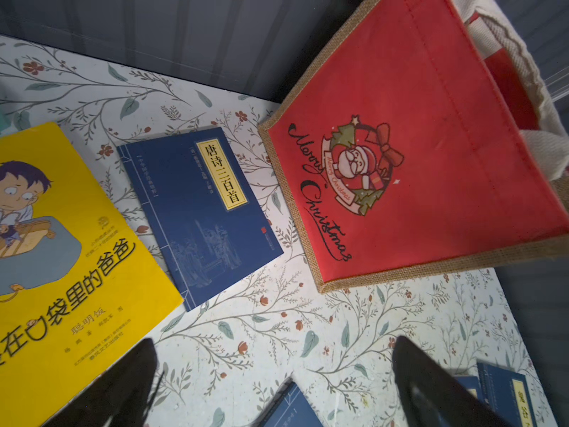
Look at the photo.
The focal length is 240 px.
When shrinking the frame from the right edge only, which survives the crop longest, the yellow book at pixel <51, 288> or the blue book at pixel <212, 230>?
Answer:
the yellow book
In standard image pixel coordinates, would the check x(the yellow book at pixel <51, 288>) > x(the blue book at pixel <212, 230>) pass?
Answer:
no
